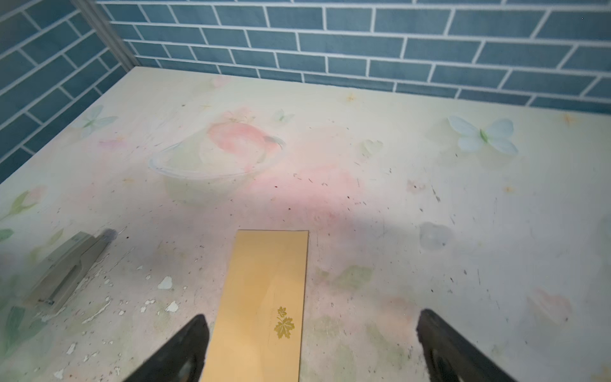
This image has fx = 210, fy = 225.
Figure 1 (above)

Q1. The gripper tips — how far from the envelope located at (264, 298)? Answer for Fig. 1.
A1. Distance is 0.207 meters.

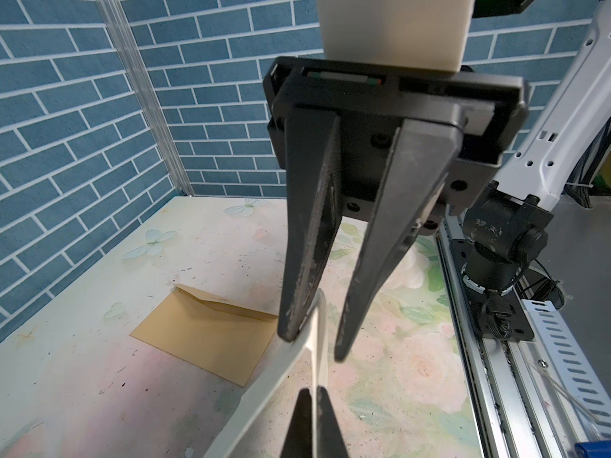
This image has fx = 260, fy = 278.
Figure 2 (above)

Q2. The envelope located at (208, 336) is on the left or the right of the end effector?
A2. I'd say left.

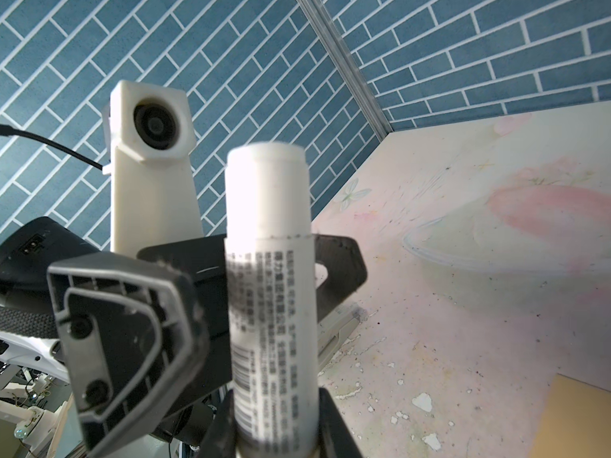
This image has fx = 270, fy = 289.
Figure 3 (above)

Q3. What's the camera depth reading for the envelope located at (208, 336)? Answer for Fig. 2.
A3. 0.396 meters from the camera.

